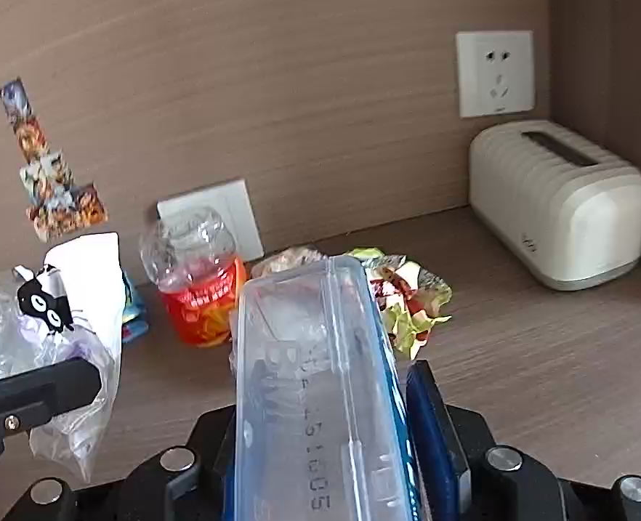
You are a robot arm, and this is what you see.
Does the point at x=561, y=221 or the point at x=268, y=114 sit farther from the camera?
The point at x=268, y=114

Hey, which is nearer the camera, the point at x=456, y=447 or the point at x=506, y=368?
The point at x=456, y=447

How far back from the lens is the point at x=339, y=122?
39.3 cm

The point at x=593, y=274 is how far from the camera?
30.8 cm

Range to the point at x=475, y=355?
29.4 cm

How far from the point at x=593, y=274 is the point at x=475, y=355?
12.3 cm

How distant is the point at x=456, y=447 from the point at x=339, y=122?
35.7 cm

How long would a straight line from the point at x=561, y=221 to the point at x=506, y=368 be?
11.5 cm

